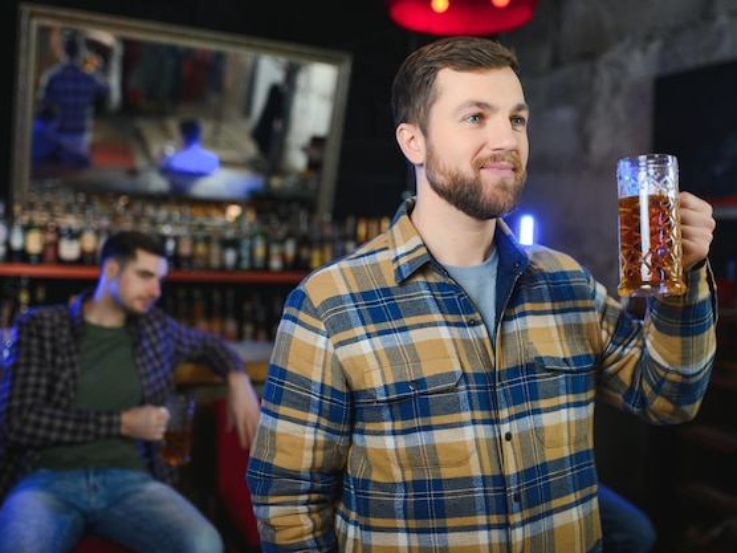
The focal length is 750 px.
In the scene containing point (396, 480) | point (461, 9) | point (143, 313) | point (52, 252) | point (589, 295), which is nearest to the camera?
point (396, 480)

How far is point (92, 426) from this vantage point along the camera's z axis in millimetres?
2397

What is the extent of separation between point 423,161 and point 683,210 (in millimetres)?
457

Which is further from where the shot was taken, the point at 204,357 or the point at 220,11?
the point at 220,11

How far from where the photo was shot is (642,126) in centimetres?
428

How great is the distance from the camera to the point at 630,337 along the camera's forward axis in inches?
58.5

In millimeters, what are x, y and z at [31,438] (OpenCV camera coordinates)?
(-1057, 507, 2345)

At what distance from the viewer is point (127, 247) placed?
280 centimetres

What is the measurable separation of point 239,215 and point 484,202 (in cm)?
388

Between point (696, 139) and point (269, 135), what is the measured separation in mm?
2701

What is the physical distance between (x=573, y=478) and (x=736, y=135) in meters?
2.87

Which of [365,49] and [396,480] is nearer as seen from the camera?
[396,480]

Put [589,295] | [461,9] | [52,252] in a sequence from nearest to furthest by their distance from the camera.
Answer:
[589,295]
[461,9]
[52,252]

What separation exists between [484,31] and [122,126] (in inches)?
116

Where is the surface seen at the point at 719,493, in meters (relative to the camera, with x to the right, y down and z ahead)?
(1.59, 0.98, 3.36)

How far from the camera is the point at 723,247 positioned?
358 cm

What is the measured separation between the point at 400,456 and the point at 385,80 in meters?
4.66

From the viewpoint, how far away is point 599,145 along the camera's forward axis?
4605mm

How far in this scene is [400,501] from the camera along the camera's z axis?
1.26 metres

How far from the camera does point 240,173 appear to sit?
16.6 feet

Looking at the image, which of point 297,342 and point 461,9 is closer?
point 297,342

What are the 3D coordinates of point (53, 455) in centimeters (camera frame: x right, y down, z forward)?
(-103, 59, 245)

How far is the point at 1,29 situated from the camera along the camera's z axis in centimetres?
439
